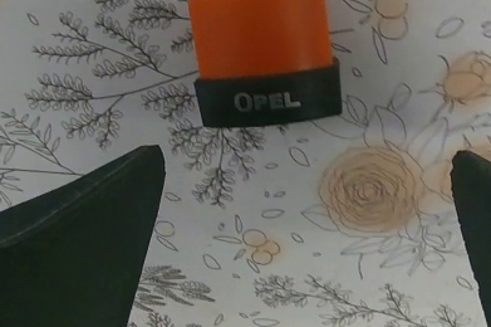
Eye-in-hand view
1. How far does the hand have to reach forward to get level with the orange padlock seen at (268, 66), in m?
0.021 metres or so.
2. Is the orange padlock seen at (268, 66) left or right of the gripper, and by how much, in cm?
For the orange padlock seen at (268, 66): 1.1 centimetres left.
